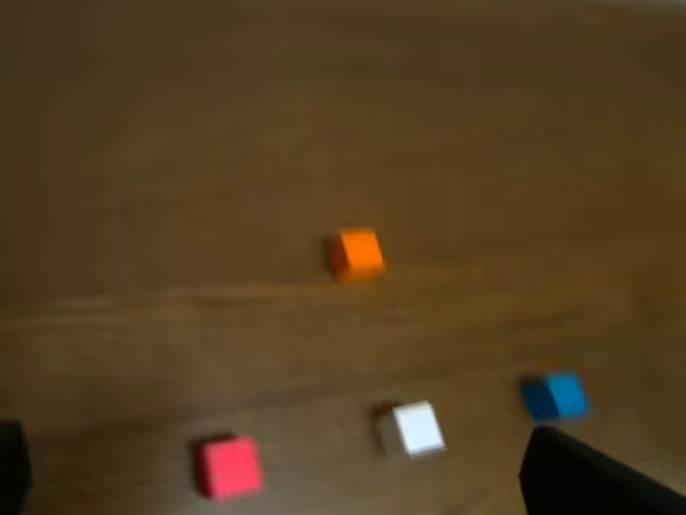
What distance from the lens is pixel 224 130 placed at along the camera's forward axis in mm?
407

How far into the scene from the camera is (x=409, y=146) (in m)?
0.482

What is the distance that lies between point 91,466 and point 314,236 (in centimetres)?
21.6

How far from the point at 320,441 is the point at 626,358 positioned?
281 millimetres

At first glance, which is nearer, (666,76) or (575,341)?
(575,341)

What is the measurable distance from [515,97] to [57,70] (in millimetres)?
459

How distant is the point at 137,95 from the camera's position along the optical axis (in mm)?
390

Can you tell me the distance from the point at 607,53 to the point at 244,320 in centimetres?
63.9

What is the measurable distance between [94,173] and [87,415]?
16.9 centimetres

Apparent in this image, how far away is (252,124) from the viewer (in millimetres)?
422

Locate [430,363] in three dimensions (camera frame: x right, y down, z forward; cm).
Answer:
(6.0, 7.5, 37.3)

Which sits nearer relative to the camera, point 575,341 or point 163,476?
point 163,476

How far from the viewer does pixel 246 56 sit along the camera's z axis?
459 millimetres

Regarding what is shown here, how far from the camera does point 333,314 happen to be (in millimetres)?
362

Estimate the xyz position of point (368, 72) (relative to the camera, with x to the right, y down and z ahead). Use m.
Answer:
(0.023, -0.182, 0.514)

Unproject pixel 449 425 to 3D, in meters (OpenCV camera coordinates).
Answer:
(0.070, 0.113, 0.355)

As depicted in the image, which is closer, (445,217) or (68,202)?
(68,202)

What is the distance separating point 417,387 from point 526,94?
0.389 m

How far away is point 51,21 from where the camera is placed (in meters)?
0.393

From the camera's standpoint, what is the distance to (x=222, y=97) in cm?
42.3

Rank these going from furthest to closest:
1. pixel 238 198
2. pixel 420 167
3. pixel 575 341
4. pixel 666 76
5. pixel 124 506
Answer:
pixel 666 76, pixel 420 167, pixel 575 341, pixel 238 198, pixel 124 506

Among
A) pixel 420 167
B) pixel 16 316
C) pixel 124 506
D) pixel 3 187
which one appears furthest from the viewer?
pixel 420 167

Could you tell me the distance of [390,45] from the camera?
550 mm
